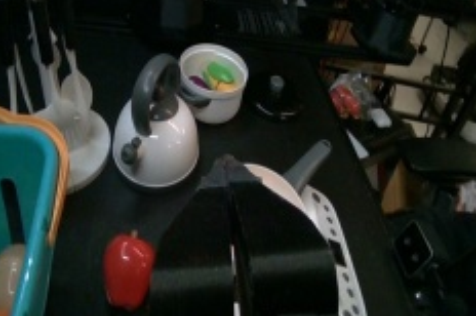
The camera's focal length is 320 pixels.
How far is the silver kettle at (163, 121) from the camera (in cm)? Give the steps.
Actual span ~ 9.8 cm
Edge pixels: (117, 121), (193, 121)
Apparent span = 193 - 117 = 76 px
Distance = focal length * actual span / apparent span = 320 * 9.8 / 76 = 41.3 cm
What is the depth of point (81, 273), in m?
0.340
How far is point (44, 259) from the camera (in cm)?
21.7
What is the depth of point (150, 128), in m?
0.393
